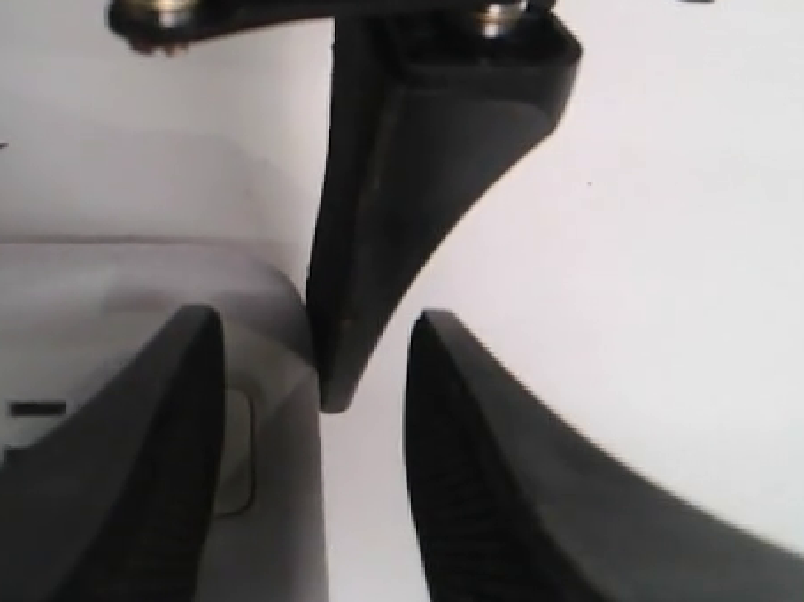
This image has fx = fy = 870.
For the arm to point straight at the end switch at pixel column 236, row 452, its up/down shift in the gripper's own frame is 10 millimetres down.
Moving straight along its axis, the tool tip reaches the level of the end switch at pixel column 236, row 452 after 6 millimetres.
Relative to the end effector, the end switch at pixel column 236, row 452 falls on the left.
